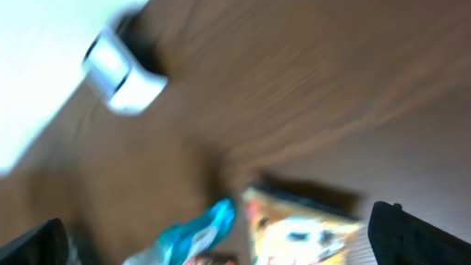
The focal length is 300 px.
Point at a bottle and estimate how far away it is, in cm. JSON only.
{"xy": [189, 238], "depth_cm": 37.0}
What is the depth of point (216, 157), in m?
0.453
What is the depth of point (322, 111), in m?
0.351
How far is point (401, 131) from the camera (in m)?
0.304
